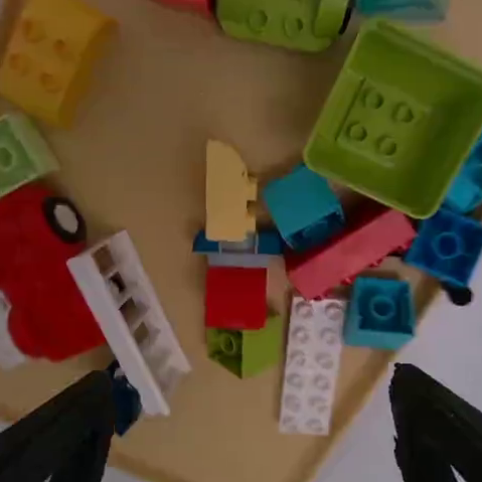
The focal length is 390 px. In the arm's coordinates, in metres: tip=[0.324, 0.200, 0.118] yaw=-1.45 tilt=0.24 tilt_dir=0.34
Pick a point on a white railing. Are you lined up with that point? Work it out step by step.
White railing: pixel (128, 322)
Going straight down, the gripper lands at: (265, 258)
Offset right in the picture ~ -0.073 m
Offset up in the picture ~ -0.031 m
Picture right, in the arm's axes = (cos(yaw), sin(yaw)) = (cos(-1.45), sin(-1.45)) = (0.121, -0.993)
Picture up, in the arm's axes = (-sin(yaw), cos(yaw)) = (0.993, 0.121)
Move = offset right * picture right + offset up * picture up = -0.073 * (0.121, -0.993) + (-0.031) * (0.993, 0.121) = (-0.040, 0.069) m
Goal = tip + move = (0.324, 0.200) + (-0.040, 0.069) = (0.284, 0.269) m
Length of the move = sqrt((-0.040)**2 + 0.069**2) = 0.080 m
Lined up (within 0.02 m)? 0.080 >= 0.02, so no
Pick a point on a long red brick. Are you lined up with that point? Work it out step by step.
Long red brick: pixel (349, 247)
Going straight down, the gripper lands at: (265, 258)
Offset right in the picture ~ 0.042 m
Offset up in the picture ~ 0.011 m
Picture right, in the arm's axes = (cos(yaw), sin(yaw)) = (cos(-1.45), sin(-1.45)) = (0.121, -0.993)
Picture up, in the arm's axes = (-sin(yaw), cos(yaw)) = (0.993, 0.121)
Move = offset right * picture right + offset up * picture up = 0.042 * (0.121, -0.993) + 0.011 * (0.993, 0.121) = (0.016, -0.040) m
Goal = tip + move = (0.324, 0.200) + (0.016, -0.040) = (0.340, 0.160) m
Length of the move = sqrt(0.016**2 + (-0.040)**2) = 0.043 m
Lined up (within 0.02 m)? 0.043 >= 0.02, so no
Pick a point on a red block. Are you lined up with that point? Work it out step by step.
Red block: pixel (236, 296)
Going straight down, the gripper lands at: (265, 258)
Offset right in the picture ~ -0.015 m
Offset up in the picture ~ -0.019 m
Picture right, in the arm's axes = (cos(yaw), sin(yaw)) = (cos(-1.45), sin(-1.45)) = (0.121, -0.993)
Picture up, in the arm's axes = (-sin(yaw), cos(yaw)) = (0.993, 0.121)
Move = offset right * picture right + offset up * picture up = -0.015 * (0.121, -0.993) + (-0.019) * (0.993, 0.121) = (-0.021, 0.013) m
Goal = tip + move = (0.324, 0.200) + (-0.021, 0.013) = (0.303, 0.213) m
Length of the move = sqrt((-0.021)**2 + 0.013**2) = 0.025 m
Lined up (within 0.02 m)? 0.025 >= 0.02, so no
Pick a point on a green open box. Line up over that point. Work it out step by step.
Green open box: pixel (402, 120)
Going straight down, the gripper lands at: (265, 258)
Offset right in the picture ~ 0.063 m
Offset up in the picture ~ 0.071 m
Picture right, in the arm's axes = (cos(yaw), sin(yaw)) = (cos(-1.45), sin(-1.45)) = (0.121, -0.993)
Picture up, in the arm's axes = (-sin(yaw), cos(yaw)) = (0.993, 0.121)
Move = offset right * picture right + offset up * picture up = 0.063 * (0.121, -0.993) + 0.071 * (0.993, 0.121) = (0.078, -0.054) m
Goal = tip + move = (0.324, 0.200) + (0.078, -0.054) = (0.402, 0.146) m
Length of the move = sqrt(0.078**2 + (-0.054)**2) = 0.095 m
Lined up to begin with (within 0.02 m)? 0.095 >= 0.02, so no
